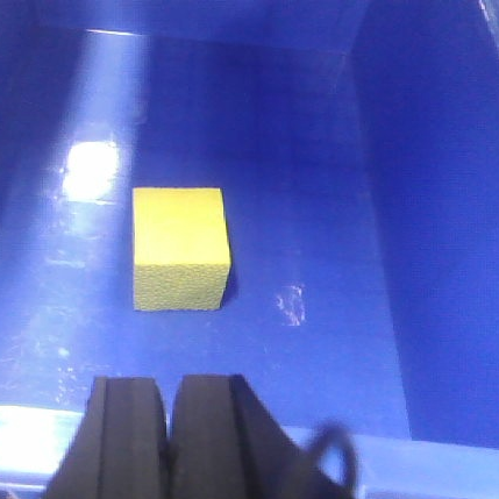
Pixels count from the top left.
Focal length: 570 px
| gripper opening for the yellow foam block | 5.8 centimeters. |
